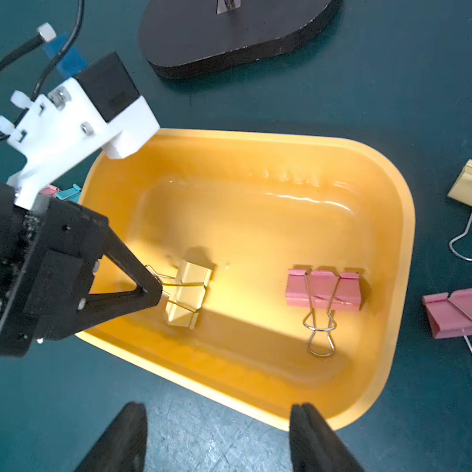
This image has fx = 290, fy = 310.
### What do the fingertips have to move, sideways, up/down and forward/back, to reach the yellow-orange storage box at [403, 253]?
10.7 centimeters right; 1.7 centimeters up; 8.4 centimeters forward

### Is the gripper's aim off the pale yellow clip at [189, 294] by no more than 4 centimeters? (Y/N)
N

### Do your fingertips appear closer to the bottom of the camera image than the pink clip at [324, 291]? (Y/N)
Y

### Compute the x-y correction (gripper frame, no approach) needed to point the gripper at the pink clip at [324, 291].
8.6 centimeters right; 3.2 centimeters down

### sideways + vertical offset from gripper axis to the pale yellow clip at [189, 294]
1.9 centimeters left; 5.9 centimeters down

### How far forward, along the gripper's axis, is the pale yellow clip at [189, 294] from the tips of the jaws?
~15.9 centimeters

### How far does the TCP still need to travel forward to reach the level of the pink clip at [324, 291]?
~12.3 centimeters

